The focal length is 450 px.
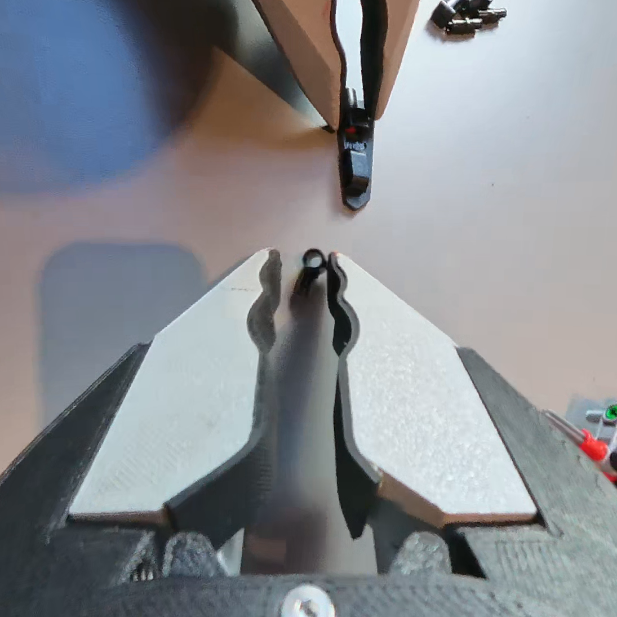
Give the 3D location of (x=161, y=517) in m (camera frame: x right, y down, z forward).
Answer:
(-0.021, 0.029, 0.064)

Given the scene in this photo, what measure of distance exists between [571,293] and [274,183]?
128mm

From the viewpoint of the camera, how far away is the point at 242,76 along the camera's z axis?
0.541 ft

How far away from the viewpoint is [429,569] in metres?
0.058

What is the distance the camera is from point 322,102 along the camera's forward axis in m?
0.155

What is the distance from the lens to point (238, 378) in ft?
0.284

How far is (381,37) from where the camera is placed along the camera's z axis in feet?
0.471

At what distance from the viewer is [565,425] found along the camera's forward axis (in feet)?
0.483

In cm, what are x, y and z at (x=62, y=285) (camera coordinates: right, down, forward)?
(-7.3, -0.7, 13.4)

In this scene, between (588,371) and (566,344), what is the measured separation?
0.044 feet

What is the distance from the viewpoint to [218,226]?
15.1 cm

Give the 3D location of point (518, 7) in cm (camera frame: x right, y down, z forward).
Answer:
(9.8, -14.3, 21.2)

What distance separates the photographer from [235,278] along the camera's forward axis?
117 millimetres

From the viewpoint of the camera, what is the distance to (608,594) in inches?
2.22
